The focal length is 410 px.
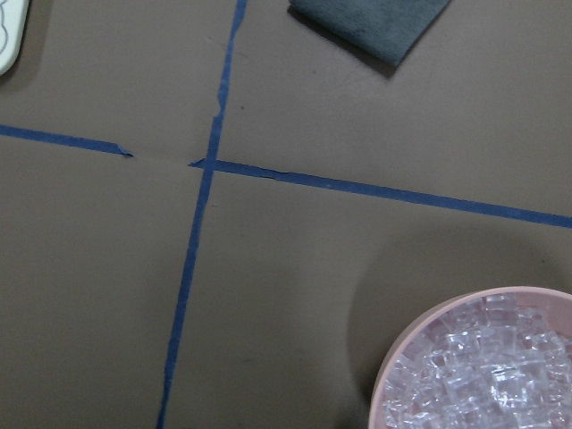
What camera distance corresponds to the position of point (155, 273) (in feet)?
1.261

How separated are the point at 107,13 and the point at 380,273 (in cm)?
35.9

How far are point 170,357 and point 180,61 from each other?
0.278 m

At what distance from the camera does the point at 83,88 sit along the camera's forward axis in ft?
1.300

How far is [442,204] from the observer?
376 millimetres

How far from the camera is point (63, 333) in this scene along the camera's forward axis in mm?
385

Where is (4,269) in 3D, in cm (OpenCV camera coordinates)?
(-26.9, 5.3, 39.1)

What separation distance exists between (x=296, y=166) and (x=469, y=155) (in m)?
0.159

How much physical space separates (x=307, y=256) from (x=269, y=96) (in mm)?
154

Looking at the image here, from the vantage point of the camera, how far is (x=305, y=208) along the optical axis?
38.1 centimetres

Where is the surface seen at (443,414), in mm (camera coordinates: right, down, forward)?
(119, 153, 314)

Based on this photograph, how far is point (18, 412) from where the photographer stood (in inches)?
15.09

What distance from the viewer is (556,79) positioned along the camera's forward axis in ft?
1.241

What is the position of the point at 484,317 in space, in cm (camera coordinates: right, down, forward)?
(14.9, 7.9, 31.1)

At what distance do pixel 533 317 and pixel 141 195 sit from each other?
13.67 inches

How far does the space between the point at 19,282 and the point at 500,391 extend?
1.399 feet

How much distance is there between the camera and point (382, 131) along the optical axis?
0.382m

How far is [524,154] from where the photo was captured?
37.6cm
